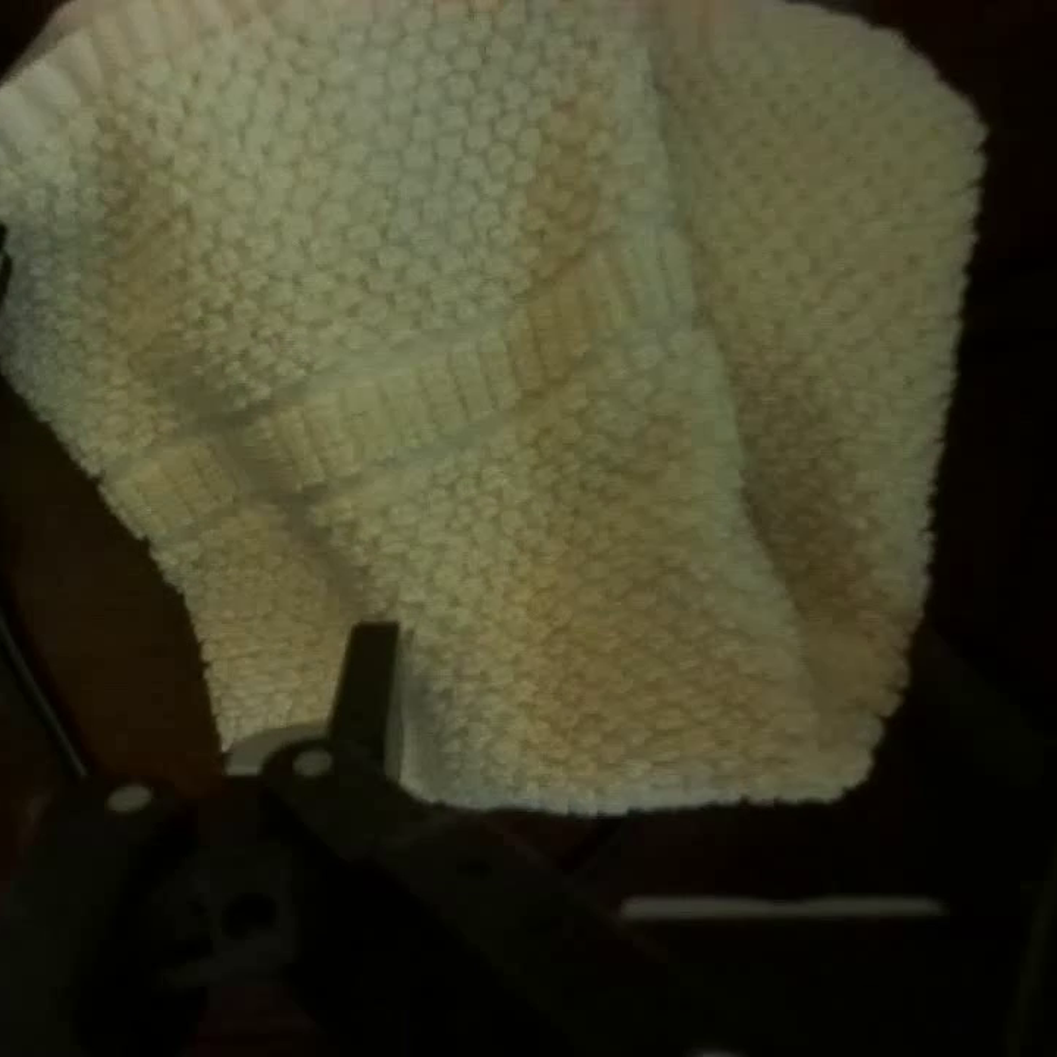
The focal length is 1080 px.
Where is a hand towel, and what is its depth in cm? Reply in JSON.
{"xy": [473, 426], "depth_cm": 16.9}
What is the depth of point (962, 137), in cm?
16.0
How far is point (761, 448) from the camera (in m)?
0.168
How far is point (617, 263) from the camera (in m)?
0.158
